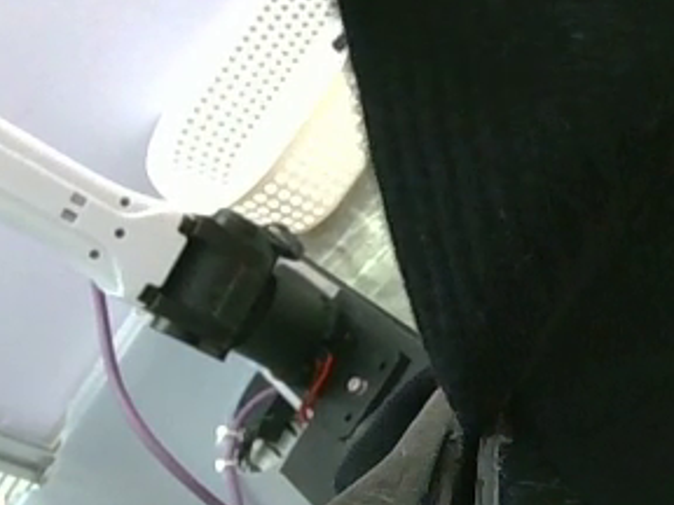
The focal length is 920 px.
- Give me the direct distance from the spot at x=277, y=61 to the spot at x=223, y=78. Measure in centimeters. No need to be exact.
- Around 5 cm, point to point.
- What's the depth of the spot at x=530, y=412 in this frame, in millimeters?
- Roughly 127 mm from the viewpoint.
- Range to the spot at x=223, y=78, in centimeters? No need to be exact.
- Estimated at 90 cm.
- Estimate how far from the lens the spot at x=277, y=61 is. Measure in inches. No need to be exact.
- 36 in from the camera.
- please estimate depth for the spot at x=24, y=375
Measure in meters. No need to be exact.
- Roughly 0.92 m from the viewpoint.
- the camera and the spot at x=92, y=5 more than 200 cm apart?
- no
